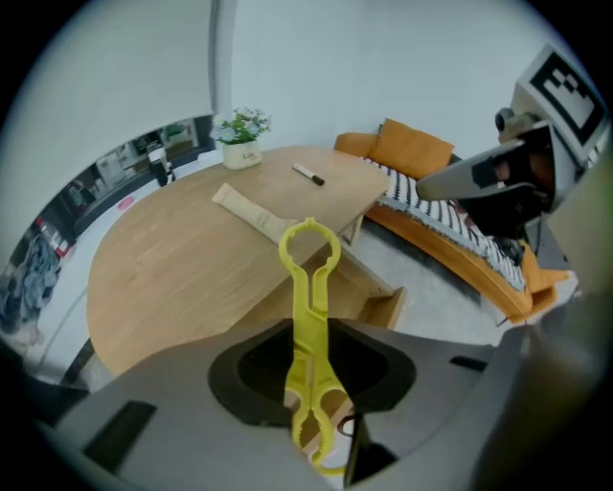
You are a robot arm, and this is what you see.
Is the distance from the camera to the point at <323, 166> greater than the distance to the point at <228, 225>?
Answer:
Yes.
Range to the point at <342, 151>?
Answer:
About 0.653 metres.
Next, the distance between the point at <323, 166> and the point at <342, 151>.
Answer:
About 0.301 metres.
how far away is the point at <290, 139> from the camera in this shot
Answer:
About 0.734 metres.
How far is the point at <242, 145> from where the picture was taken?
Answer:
About 0.350 metres.
